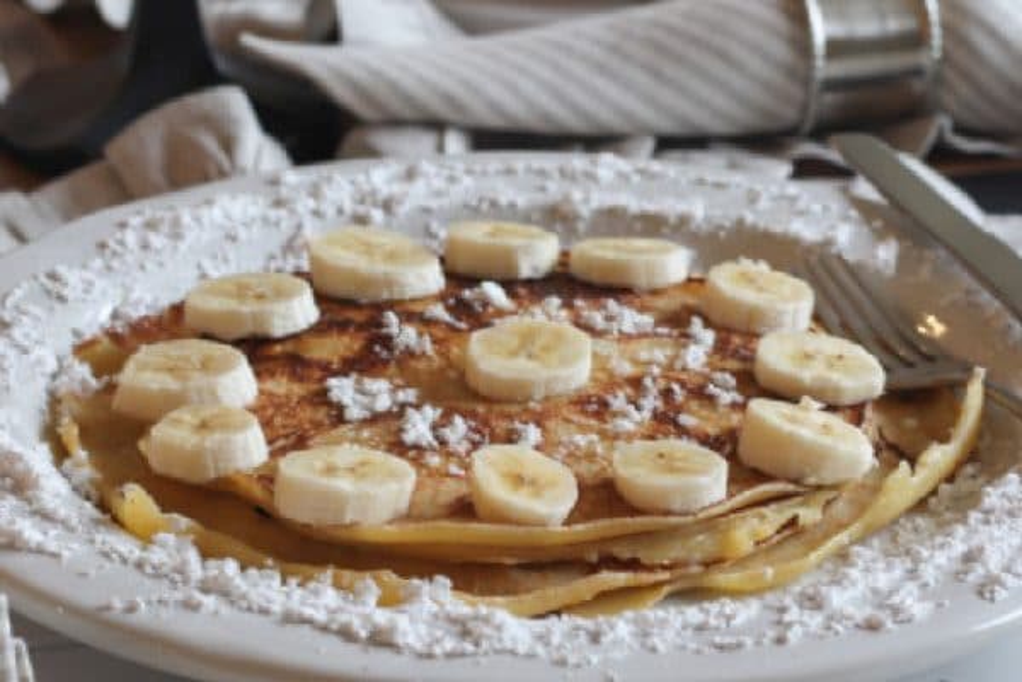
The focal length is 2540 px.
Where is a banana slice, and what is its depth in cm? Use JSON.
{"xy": [183, 379], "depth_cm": 55.5}
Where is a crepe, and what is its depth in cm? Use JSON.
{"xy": [571, 430], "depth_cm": 55.1}
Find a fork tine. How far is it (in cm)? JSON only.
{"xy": [871, 309], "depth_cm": 63.1}
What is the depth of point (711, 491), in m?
0.520
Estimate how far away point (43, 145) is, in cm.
86.3
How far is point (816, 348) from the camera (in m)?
0.585
